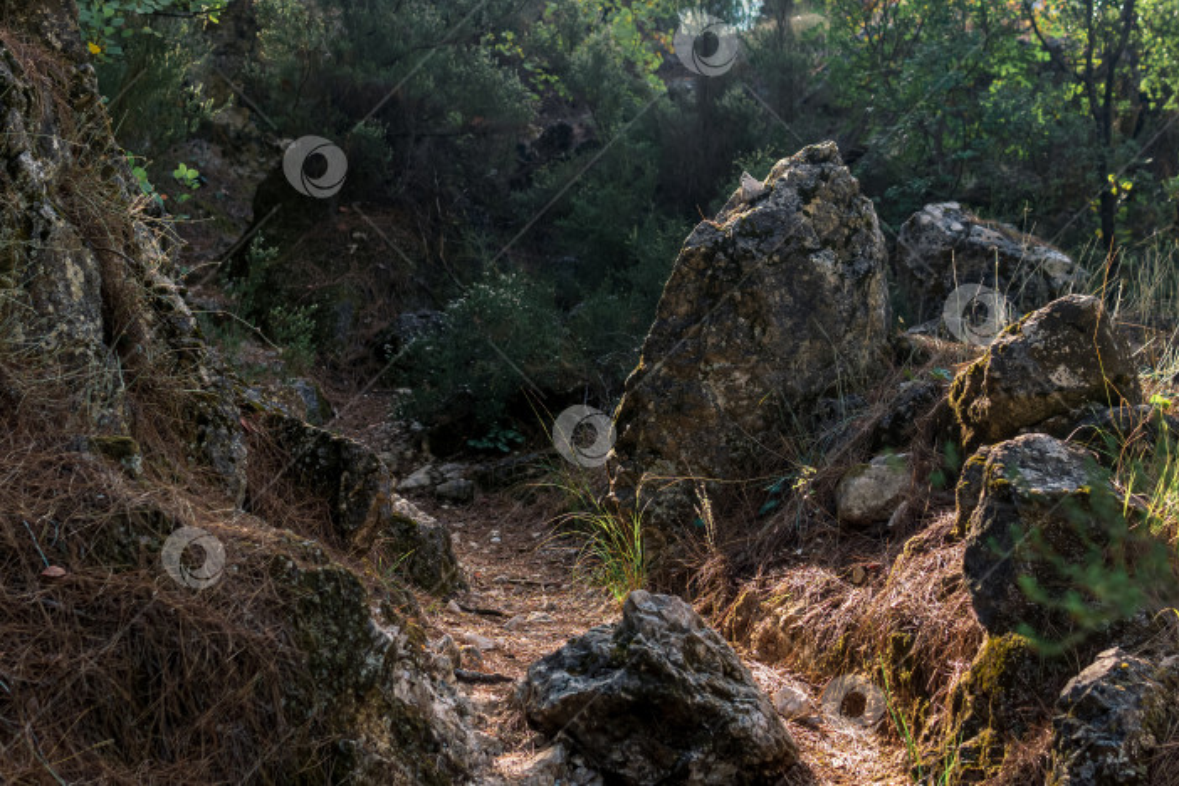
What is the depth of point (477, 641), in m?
3.991
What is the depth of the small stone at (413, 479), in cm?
679.9
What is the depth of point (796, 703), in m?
3.547
